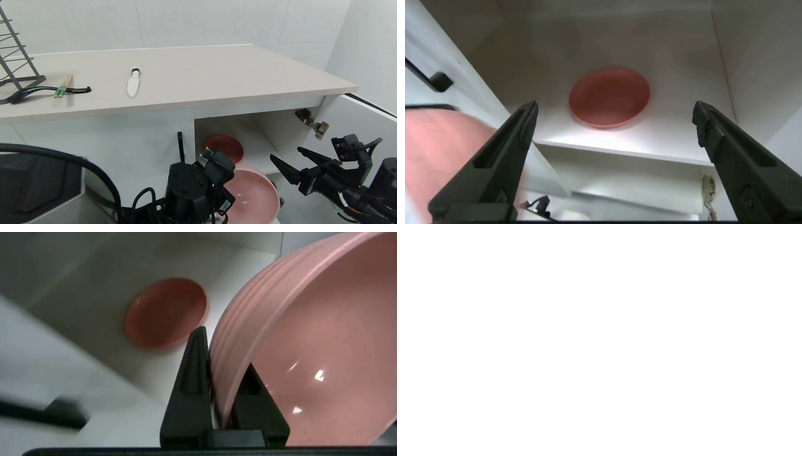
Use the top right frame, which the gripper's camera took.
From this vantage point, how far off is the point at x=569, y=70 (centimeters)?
48.1
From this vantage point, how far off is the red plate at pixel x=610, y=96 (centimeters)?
40.1
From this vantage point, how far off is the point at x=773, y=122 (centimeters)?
24.9
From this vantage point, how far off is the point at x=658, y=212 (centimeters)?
62.1
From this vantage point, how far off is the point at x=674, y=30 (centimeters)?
49.5
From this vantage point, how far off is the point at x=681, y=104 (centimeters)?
37.2
